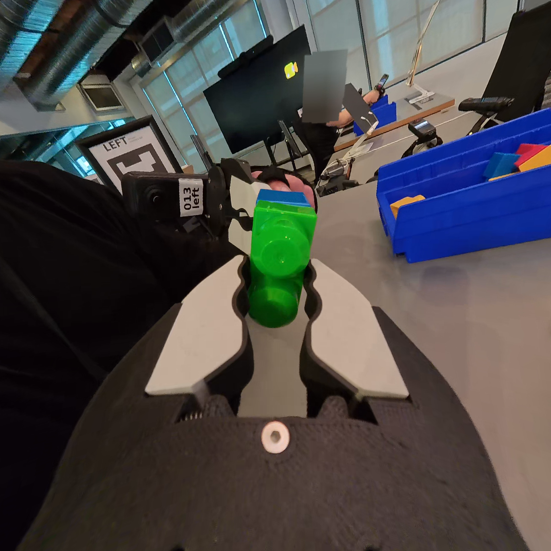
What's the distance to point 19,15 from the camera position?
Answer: About 2.237 m
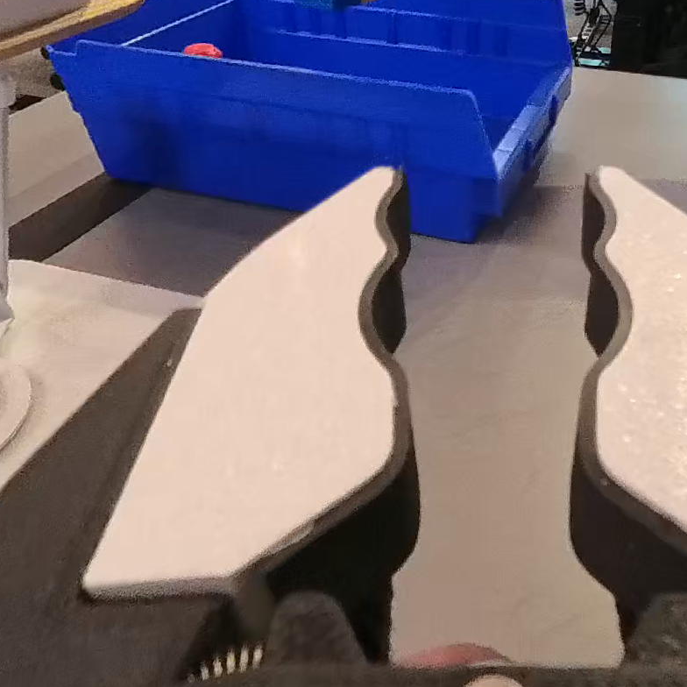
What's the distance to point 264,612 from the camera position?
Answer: About 0.070 m
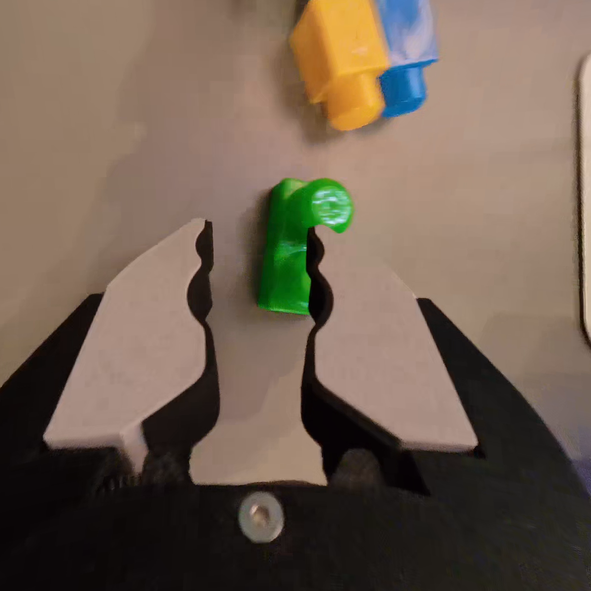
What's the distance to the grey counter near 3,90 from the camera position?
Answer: About 0.141 m
